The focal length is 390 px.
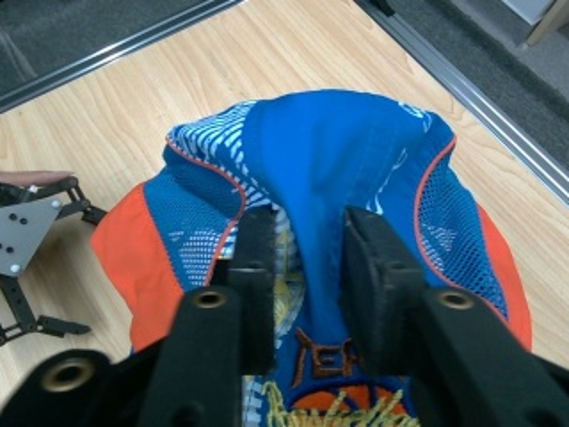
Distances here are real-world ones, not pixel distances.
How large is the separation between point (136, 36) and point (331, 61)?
1.015 meters

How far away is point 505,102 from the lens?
1.215m

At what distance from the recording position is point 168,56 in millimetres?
473

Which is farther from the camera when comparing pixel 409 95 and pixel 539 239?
pixel 409 95

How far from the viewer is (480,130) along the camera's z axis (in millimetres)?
447

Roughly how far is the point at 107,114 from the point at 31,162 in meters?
0.096

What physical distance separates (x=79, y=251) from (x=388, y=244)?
369 millimetres

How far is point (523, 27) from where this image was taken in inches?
49.93

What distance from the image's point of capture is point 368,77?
0.470 m

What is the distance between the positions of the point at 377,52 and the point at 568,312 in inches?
13.85

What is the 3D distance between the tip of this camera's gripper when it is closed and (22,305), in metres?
0.293

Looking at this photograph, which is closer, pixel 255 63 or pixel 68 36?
pixel 255 63

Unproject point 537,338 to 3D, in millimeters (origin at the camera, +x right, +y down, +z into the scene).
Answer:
(232, 115, 358)

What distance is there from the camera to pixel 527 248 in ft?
1.287

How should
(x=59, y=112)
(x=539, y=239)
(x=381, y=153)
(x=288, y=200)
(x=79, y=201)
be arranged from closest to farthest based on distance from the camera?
(x=288, y=200), (x=381, y=153), (x=79, y=201), (x=539, y=239), (x=59, y=112)

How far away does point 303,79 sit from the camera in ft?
1.530

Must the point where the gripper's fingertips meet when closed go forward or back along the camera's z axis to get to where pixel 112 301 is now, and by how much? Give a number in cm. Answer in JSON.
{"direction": "forward", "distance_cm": 24.5}

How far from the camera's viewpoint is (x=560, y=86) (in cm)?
124.0

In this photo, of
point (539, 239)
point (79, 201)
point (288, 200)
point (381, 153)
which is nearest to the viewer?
point (288, 200)

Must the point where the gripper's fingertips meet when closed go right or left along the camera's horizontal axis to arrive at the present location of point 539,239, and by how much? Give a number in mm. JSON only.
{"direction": "right", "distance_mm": 253}

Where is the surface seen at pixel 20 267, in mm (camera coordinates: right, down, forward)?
(-178, 37, 254)

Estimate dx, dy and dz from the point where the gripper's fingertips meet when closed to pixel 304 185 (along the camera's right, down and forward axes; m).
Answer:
(0.000, -0.014, 0.000)

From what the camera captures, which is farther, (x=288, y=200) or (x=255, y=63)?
(x=255, y=63)

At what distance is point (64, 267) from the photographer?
368mm

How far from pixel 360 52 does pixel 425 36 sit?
0.996 m

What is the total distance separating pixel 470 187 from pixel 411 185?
12.15 inches

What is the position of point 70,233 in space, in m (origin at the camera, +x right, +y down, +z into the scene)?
(-0.215, 0.021, 0.381)
